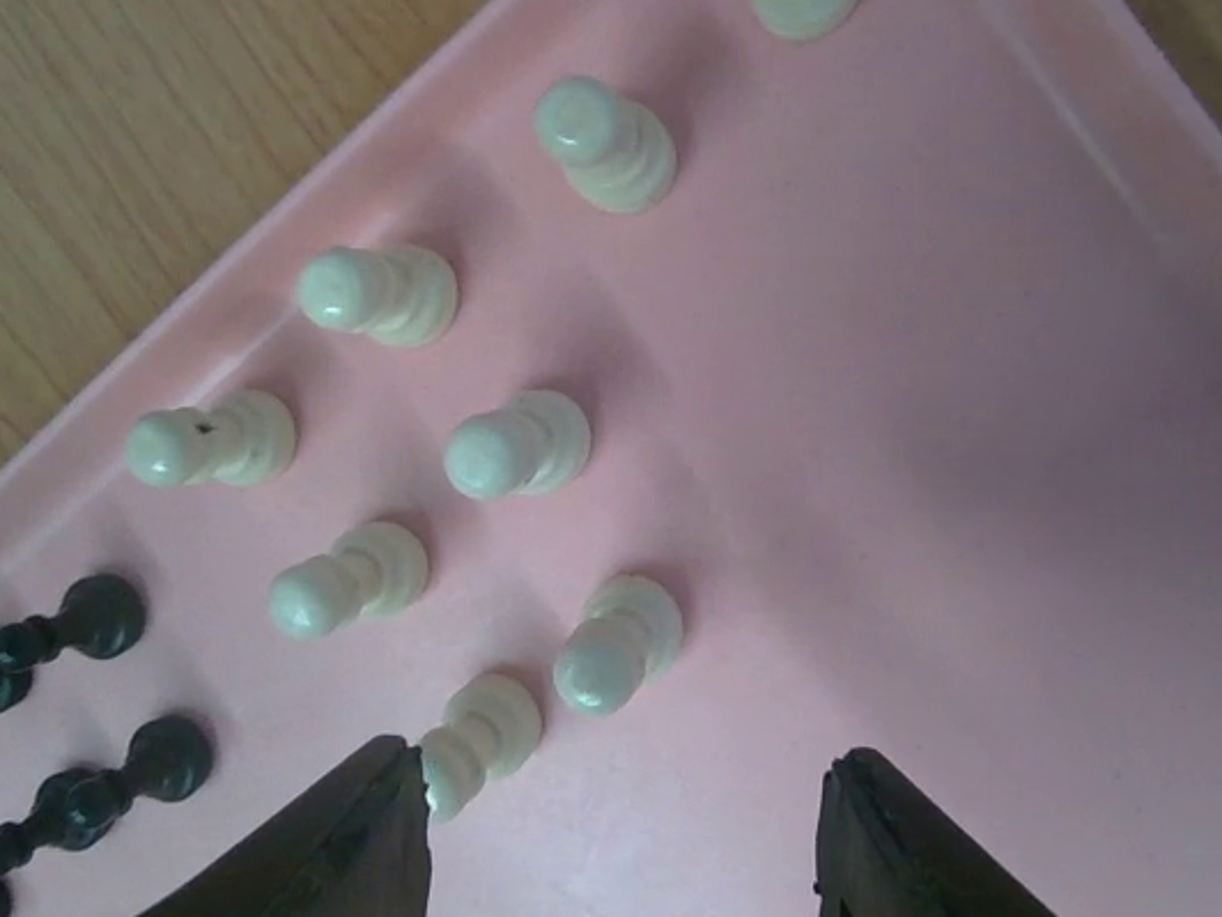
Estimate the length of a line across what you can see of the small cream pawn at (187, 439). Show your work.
True size: about 2.7 cm
Edges: (127, 441), (294, 436)
Size in the image = sqrt((294 - 127)^2 + (441 - 436)^2) = 167 px
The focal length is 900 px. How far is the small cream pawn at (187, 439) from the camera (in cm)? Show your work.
Distance from the camera = focal length * true size / size in the image = 900 * 2.7 / 167 = 14.6 cm
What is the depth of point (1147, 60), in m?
0.105
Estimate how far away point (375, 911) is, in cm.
7.7
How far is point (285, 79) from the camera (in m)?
0.150
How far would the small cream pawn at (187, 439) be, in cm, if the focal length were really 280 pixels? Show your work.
Distance from the camera = focal length * true size / size in the image = 280 * 2.7 / 167 = 4.5 cm
